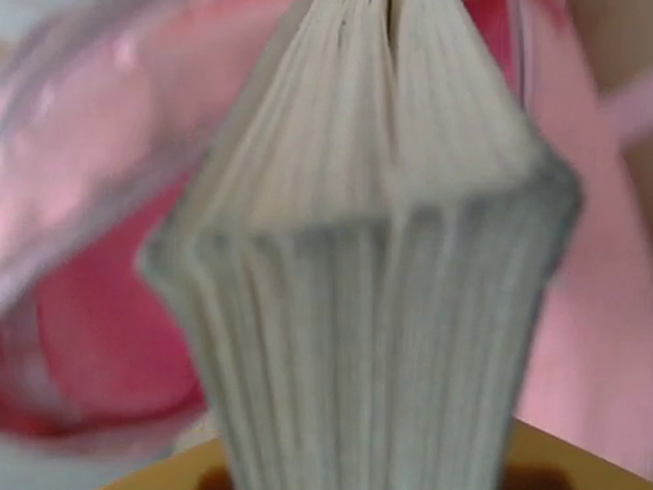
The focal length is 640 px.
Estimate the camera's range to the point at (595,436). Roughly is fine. 23 centimetres
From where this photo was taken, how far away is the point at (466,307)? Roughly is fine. 5 centimetres
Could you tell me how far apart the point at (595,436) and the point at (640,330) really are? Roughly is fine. 4 centimetres
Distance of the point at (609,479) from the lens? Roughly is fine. 7 centimetres
